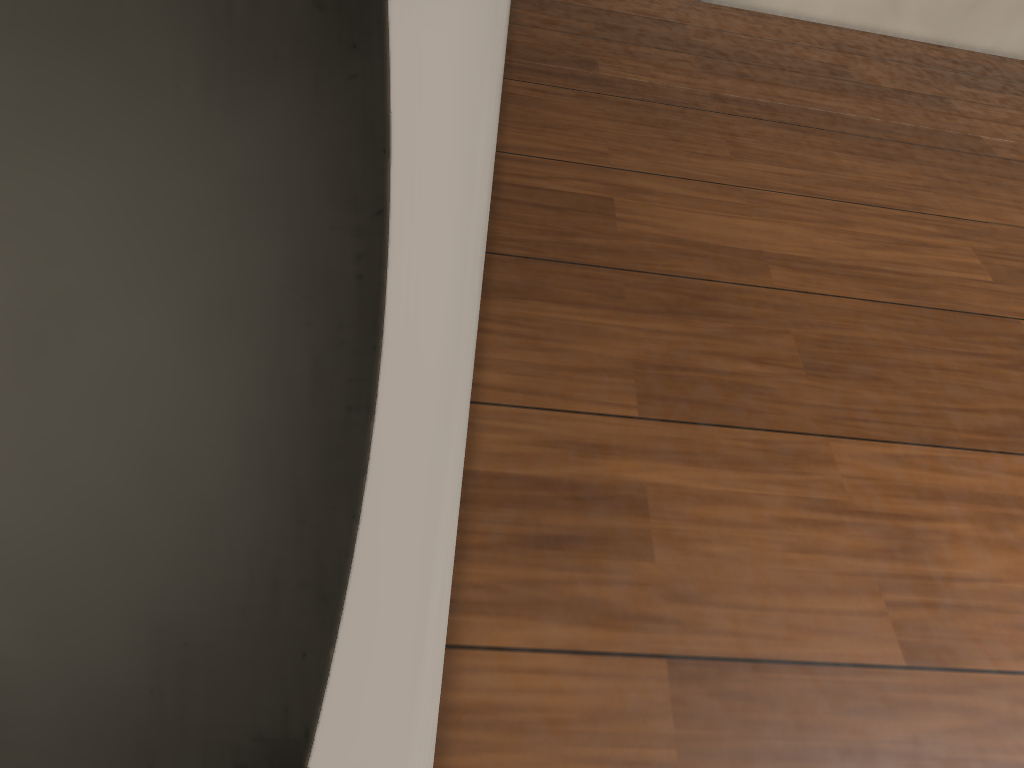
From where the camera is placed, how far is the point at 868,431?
1102 millimetres

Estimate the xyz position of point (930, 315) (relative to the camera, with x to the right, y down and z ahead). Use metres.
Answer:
(1.287, -0.211, 1.347)

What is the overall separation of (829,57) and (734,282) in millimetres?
1882

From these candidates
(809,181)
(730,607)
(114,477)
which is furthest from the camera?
(809,181)

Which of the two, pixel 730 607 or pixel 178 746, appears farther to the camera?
pixel 730 607

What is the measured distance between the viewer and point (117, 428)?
4.16 inches

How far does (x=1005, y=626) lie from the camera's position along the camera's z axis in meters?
0.902

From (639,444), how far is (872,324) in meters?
0.885

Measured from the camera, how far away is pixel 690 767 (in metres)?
0.722

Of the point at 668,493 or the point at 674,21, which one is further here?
the point at 674,21

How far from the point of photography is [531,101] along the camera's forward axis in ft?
5.470

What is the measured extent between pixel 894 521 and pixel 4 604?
4.414ft

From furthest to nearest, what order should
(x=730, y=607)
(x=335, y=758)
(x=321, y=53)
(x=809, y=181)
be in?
1. (x=809, y=181)
2. (x=730, y=607)
3. (x=321, y=53)
4. (x=335, y=758)

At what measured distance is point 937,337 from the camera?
1303mm

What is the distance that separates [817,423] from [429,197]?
1.319 meters

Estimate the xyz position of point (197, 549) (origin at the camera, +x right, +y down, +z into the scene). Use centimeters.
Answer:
(-10.3, 5.4, 14.3)

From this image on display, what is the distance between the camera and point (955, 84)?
2250 millimetres

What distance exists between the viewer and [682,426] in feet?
3.418

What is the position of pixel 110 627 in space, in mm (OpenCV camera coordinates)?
(-100, 61, 110)

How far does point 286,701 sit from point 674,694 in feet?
2.515

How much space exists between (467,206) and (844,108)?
2691 mm

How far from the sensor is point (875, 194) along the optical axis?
164.5 centimetres

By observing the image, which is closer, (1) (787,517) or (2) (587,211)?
(1) (787,517)
